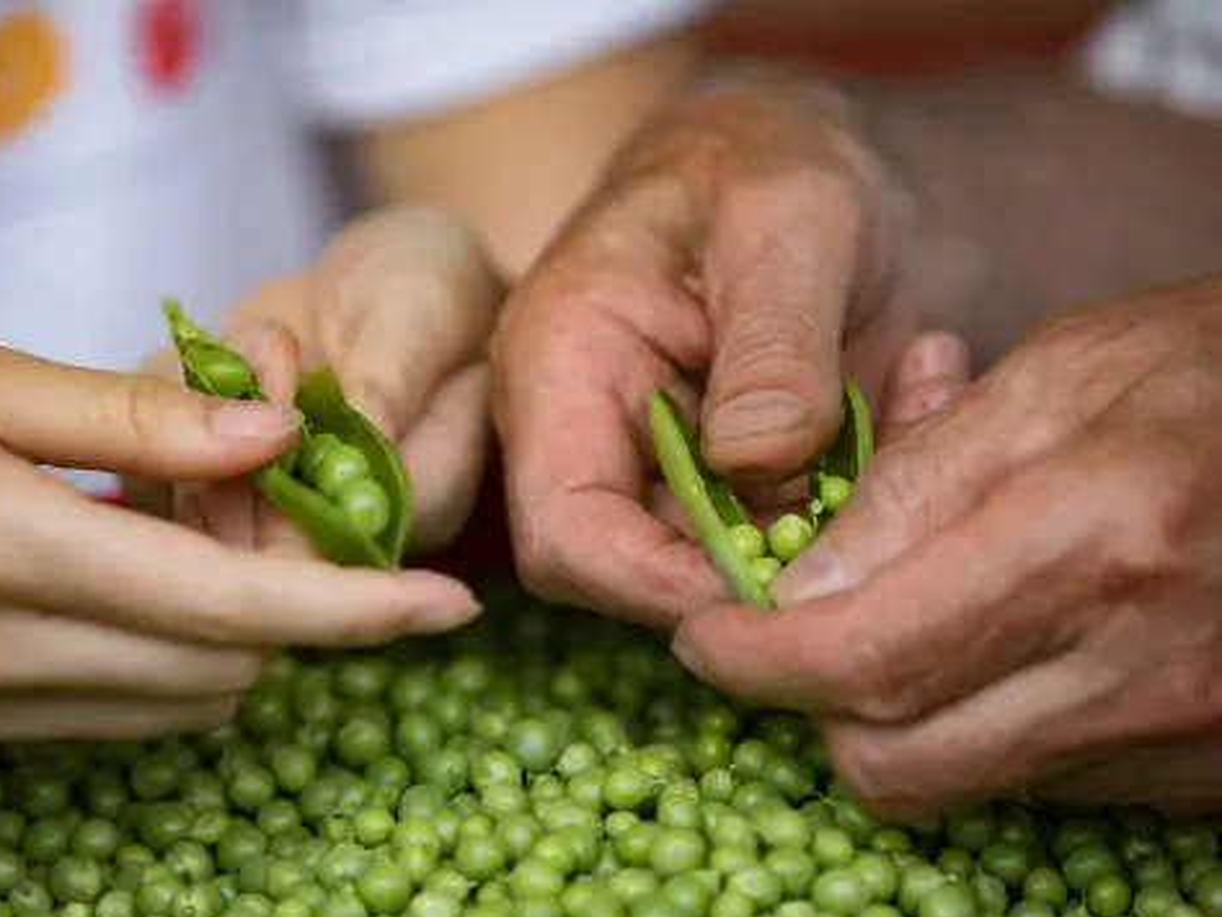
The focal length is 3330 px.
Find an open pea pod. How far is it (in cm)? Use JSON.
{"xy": [319, 422], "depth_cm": 58.4}
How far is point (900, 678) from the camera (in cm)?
52.8
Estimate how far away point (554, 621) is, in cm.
64.3
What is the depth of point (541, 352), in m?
0.617
